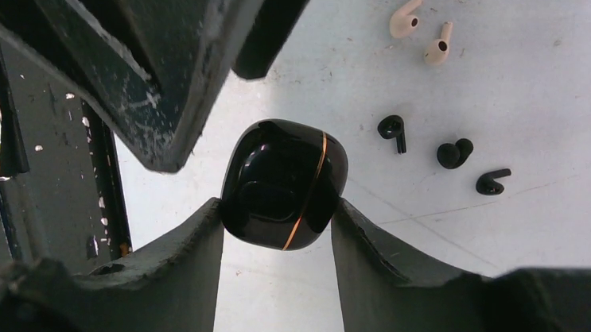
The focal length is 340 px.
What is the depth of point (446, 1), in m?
0.233
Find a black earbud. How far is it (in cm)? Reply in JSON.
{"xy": [452, 152], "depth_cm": 24.7}
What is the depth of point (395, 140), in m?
0.250
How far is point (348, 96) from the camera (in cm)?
23.7
